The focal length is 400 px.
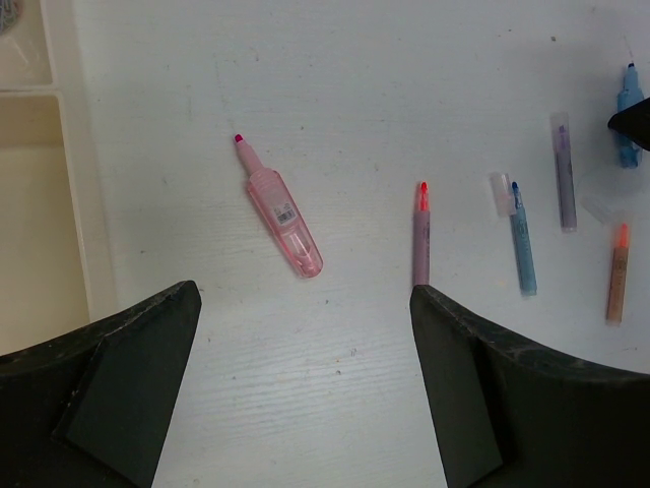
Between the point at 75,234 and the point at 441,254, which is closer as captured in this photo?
the point at 75,234

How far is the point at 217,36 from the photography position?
300 millimetres

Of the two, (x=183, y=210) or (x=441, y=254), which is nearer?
(x=183, y=210)

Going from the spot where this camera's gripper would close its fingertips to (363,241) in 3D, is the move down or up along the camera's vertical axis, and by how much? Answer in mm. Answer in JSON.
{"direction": "up", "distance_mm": 22}

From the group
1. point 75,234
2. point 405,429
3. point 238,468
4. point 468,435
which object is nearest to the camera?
point 468,435

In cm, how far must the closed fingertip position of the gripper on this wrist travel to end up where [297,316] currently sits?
15.8

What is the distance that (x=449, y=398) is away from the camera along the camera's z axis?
0.351ft

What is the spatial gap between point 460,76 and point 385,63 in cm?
7.7

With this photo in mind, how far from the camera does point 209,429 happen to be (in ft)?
0.913

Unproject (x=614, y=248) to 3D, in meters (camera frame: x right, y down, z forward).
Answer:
(0.307, 0.001, 0.407)

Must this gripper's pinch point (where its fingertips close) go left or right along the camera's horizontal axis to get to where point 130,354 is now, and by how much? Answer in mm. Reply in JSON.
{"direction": "left", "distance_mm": 41}

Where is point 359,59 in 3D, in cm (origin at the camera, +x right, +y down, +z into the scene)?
(3.5, -15.9, 33.5)

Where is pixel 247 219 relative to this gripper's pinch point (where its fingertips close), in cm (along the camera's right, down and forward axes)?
(-4.7, -3.8, 14.7)

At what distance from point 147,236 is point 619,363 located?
0.456m

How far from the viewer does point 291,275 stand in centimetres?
30.3

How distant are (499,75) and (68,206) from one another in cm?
38.4

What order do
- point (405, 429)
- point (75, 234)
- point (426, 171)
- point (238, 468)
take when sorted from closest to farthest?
point (75, 234)
point (238, 468)
point (405, 429)
point (426, 171)

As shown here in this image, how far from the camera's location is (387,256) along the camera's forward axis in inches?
12.96

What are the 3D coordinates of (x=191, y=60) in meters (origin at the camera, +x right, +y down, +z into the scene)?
(-0.093, -0.139, 0.293)

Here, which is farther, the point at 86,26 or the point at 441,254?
the point at 441,254

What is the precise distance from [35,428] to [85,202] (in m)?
0.204

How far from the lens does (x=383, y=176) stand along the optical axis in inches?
13.12

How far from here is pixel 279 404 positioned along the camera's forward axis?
0.294 meters

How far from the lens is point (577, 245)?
392mm

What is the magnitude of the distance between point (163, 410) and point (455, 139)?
328mm

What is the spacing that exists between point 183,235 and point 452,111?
258mm

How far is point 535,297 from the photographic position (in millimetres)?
372
